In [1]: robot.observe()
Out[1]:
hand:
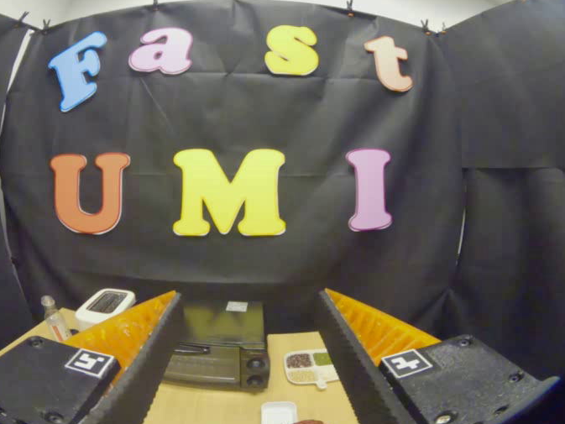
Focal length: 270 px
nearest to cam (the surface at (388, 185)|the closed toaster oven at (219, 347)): The closed toaster oven at (219, 347).
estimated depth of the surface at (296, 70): 0.800m.
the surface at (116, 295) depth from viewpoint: 0.679m.
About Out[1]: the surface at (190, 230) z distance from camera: 0.801m.
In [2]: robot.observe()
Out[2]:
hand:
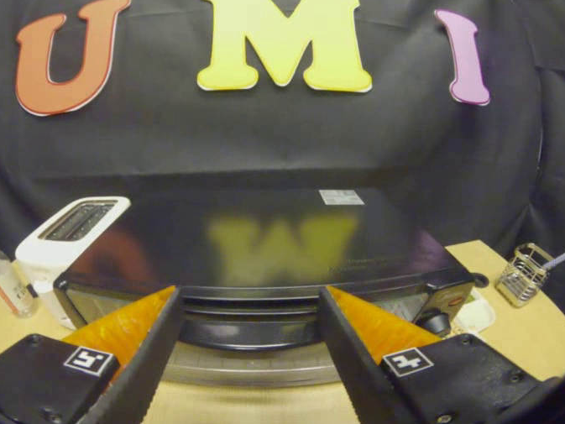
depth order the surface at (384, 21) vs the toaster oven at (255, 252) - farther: The surface at (384, 21).
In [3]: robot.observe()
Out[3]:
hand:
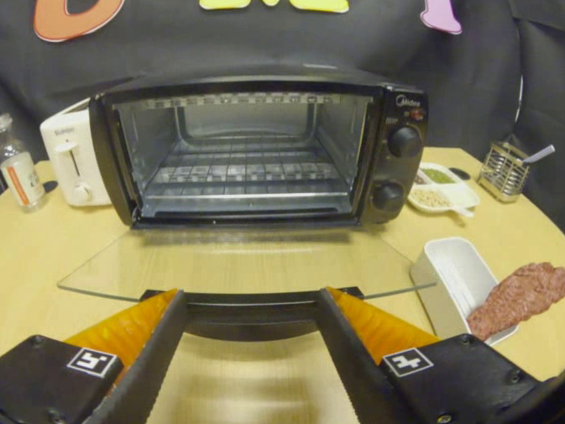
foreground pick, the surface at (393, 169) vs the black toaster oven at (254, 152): The surface at (393, 169).
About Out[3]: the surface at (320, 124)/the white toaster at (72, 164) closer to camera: The white toaster at (72, 164).
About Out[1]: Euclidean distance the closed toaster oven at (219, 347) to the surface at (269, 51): 0.997m.
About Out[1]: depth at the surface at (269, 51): 0.778m.
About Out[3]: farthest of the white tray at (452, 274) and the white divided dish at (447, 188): The white divided dish.
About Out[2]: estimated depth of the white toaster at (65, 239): 0.255m.
